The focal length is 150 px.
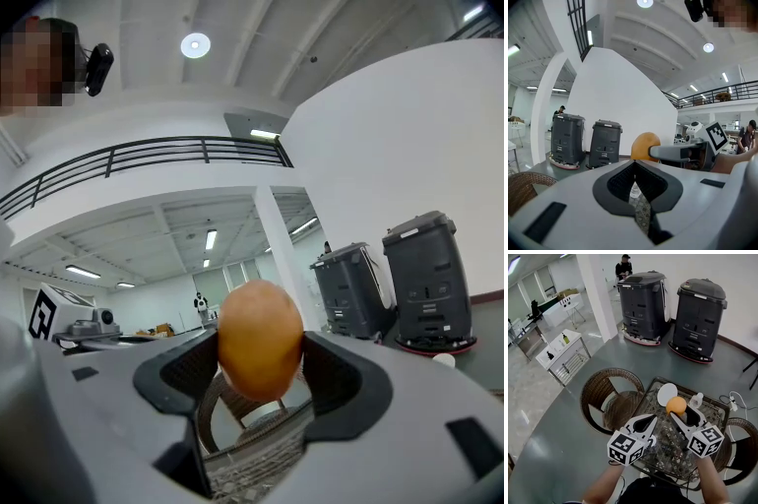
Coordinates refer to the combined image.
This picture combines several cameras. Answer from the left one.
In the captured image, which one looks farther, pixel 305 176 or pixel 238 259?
pixel 238 259

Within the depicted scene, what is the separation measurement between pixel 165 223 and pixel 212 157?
4.010ft

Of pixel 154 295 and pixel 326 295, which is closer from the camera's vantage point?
pixel 326 295

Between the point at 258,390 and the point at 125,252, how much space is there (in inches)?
146.94

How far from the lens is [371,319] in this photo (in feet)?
3.46

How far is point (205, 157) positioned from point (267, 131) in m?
3.32

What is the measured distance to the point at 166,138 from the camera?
1845mm

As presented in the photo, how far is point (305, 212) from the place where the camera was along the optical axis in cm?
396.1

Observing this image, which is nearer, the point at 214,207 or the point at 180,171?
the point at 180,171

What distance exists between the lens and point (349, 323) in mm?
1198

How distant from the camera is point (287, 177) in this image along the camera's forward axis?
2212mm

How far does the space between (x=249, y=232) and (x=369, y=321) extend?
3516mm

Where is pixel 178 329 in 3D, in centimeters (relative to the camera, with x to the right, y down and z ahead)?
(-284.9, 293.7, 505.4)

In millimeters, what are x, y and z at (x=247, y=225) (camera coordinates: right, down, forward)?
(-111, -657, 3586)

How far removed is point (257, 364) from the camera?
0.293 ft

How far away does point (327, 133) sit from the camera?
5.272 ft

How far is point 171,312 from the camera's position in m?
5.15
